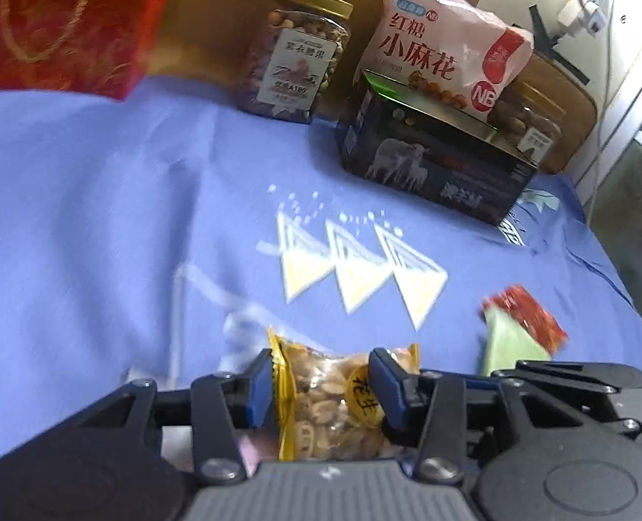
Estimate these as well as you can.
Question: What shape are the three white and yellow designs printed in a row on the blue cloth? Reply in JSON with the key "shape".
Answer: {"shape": "triangle"}

Question: What distance is the pink snack bag near x=444, y=51 from the camera at in centimeters? No need to be exact. Digits only.
Answer: 38

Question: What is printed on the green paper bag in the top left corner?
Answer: The bag is red, not green.

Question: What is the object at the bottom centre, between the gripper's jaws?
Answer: It is a clear and yellow packet of nuts or similar snacks.

Question: What distance separates the surface at x=67, y=318 from the camera in centimeters? No need to be exact. Digits only.
Answer: 14

